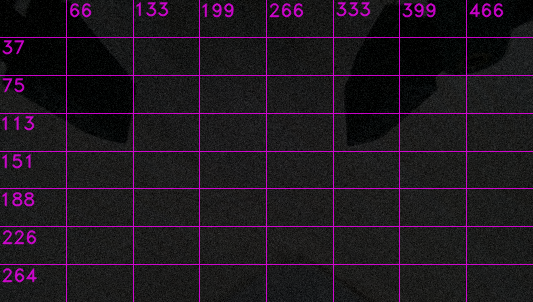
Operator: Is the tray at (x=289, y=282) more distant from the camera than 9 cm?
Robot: Yes
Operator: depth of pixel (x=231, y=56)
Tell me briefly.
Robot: Roughly 12.1 cm from the viewpoint.
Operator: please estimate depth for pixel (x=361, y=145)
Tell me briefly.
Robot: 14.5 cm, roughly.
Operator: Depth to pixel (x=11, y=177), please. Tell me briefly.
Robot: It's 15.3 cm away.
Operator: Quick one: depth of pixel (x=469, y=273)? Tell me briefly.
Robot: Close to 20.2 cm.
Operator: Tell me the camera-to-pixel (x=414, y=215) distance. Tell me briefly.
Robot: Pixel (x=414, y=215) sits about 17.1 cm away.
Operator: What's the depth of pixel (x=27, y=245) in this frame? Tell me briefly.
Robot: It's about 17.8 cm away.
